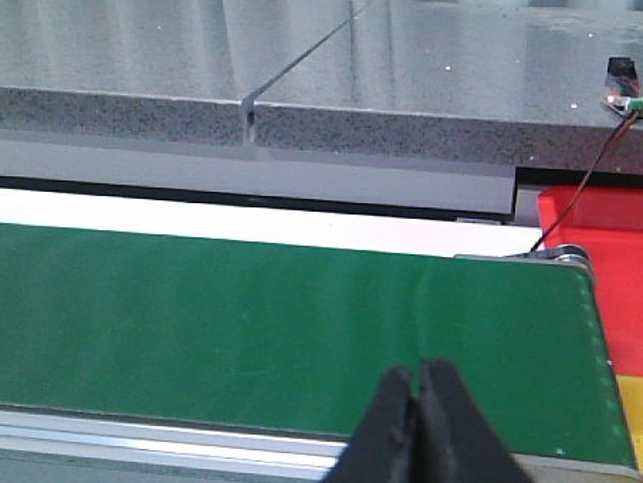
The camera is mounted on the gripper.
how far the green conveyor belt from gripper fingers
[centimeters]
26.3
